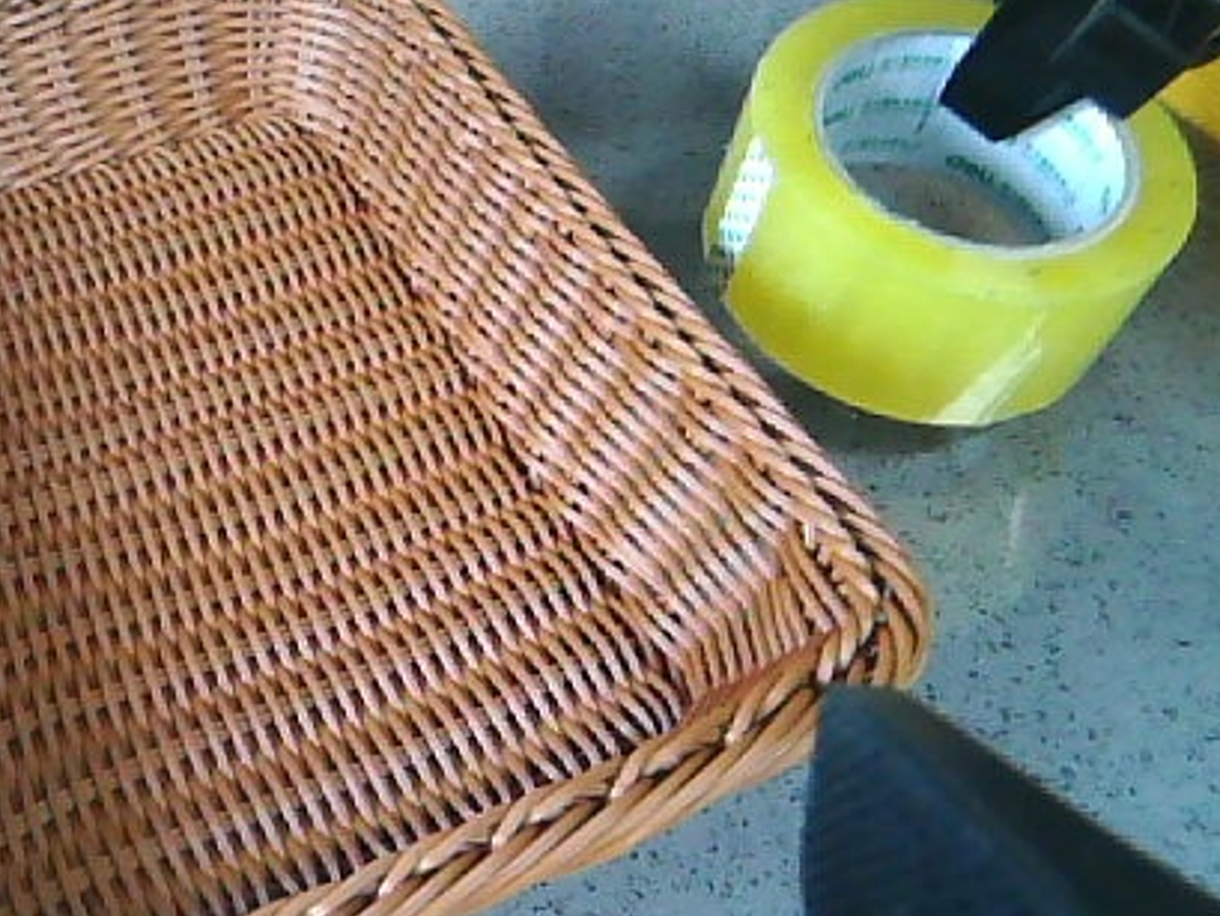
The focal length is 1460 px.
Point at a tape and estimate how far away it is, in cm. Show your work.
Location: (941, 275)
Endpoints: (747, 103), (1117, 326)
Apparent size = sqrt((1117 - 747)^2 + (326 - 103)^2) = 432 px
True size: about 10.8 cm
Distance = focal length * true size / apparent size = 1460 * 10.8 / 432 = 36.5 cm
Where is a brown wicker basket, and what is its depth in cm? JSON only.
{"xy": [153, 386], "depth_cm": 41.5}
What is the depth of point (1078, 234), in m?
0.40
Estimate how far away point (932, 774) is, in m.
0.09
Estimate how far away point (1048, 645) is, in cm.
35.5
